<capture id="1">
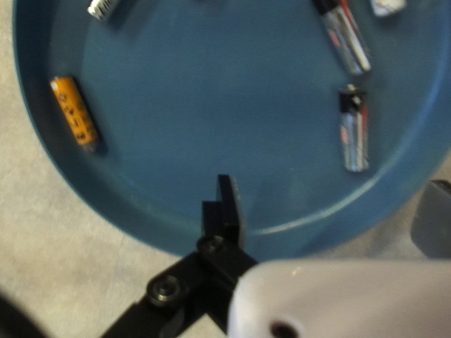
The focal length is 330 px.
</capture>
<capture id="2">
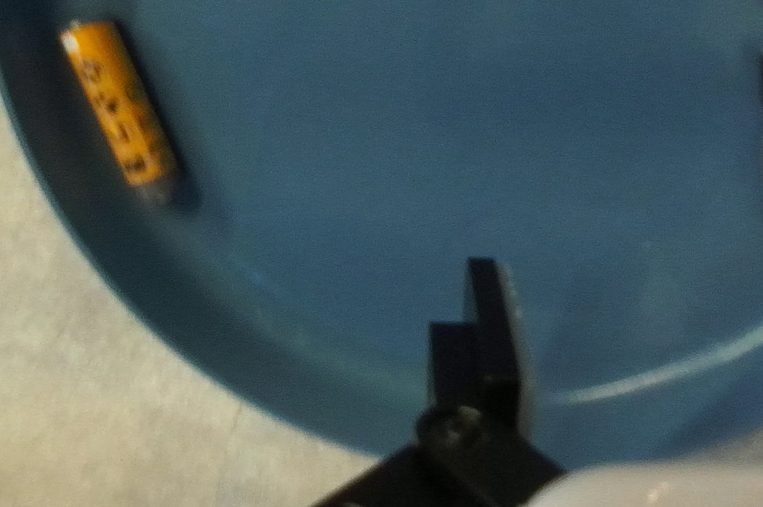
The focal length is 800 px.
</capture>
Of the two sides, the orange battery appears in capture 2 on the left.
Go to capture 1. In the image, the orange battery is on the left.
